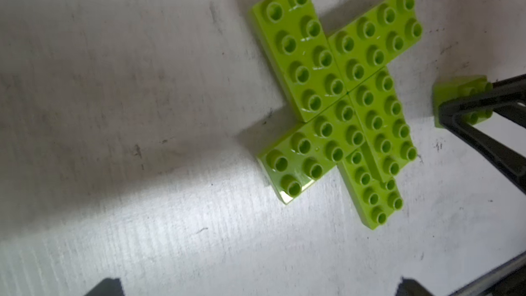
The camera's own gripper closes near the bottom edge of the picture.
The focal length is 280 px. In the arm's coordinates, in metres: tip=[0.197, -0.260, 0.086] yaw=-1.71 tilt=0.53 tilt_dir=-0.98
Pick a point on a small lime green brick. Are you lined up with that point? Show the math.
Small lime green brick: pixel (454, 88)
Going straight down, the gripper lands at: (209, 213)
Error right in the picture: about 0.174 m
Error up in the picture: about 0.067 m
Picture right, in the arm's axes = (cos(yaw), sin(yaw)) = (cos(-1.71), sin(-1.71)) = (-0.139, -0.990)
Picture up, in the arm's axes = (-sin(yaw), cos(yaw)) = (0.990, -0.139)
Move = error right * picture right + error up * picture up = 0.174 * (-0.139, -0.990) + 0.067 * (0.990, -0.139) = (0.042, -0.182) m
Goal = tip + move = (0.197, -0.260) + (0.042, -0.182) = (0.239, -0.442) m
Distance to move = sqrt(0.042^2 + (-0.182)^2) = 0.187 m
Lined up (within 0.02 m)? 0.187 >= 0.02, so no
